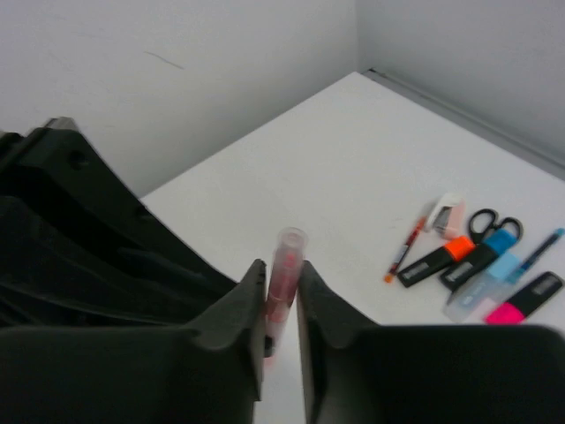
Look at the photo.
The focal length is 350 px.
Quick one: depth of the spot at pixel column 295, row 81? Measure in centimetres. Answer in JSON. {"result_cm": 80}
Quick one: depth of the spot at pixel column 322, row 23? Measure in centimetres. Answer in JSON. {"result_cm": 75}
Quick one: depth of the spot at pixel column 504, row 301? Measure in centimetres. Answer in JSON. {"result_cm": 40}
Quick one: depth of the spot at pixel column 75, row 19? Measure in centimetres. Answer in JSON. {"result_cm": 52}
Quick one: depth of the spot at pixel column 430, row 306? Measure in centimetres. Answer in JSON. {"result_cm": 43}
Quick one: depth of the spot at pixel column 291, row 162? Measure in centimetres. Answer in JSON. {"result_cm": 63}
